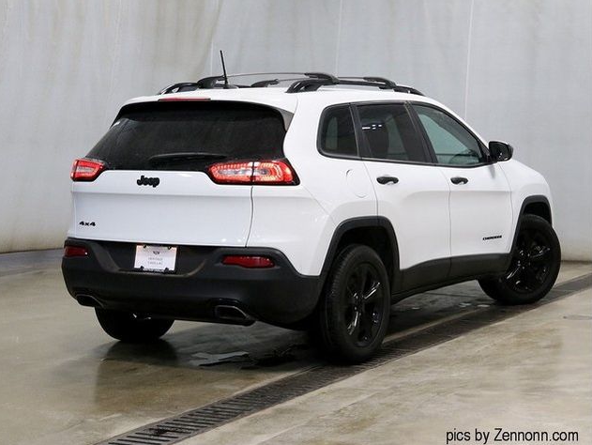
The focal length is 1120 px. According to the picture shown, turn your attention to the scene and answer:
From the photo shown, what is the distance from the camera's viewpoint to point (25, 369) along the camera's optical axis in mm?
6728

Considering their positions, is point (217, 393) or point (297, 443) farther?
point (217, 393)

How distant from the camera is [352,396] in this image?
5.93m

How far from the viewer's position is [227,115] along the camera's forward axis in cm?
650

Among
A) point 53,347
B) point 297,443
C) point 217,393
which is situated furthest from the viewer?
point 53,347

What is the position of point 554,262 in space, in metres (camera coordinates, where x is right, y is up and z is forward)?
(2.07, -0.32, 8.94)

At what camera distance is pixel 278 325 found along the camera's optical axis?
254 inches

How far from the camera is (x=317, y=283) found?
20.9ft

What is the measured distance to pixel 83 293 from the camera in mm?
6592

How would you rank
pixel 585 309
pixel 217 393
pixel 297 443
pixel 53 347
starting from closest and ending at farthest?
pixel 585 309
pixel 297 443
pixel 217 393
pixel 53 347

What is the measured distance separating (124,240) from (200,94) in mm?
998

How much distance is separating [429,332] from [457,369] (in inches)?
53.0

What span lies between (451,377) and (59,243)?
640 centimetres

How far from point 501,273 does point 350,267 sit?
7.24ft

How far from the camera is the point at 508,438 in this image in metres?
5.04

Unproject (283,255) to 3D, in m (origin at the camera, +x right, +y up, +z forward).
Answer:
(-0.07, -0.18, 6.19)

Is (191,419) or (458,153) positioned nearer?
(191,419)

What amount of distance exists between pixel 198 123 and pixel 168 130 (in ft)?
0.63

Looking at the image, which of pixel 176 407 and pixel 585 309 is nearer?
pixel 585 309

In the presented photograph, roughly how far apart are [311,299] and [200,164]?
981 millimetres

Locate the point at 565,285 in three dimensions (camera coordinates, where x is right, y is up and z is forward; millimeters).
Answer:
(2436, -573, 10120)

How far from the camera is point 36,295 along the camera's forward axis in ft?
31.3

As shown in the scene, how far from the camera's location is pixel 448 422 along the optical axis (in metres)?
5.34
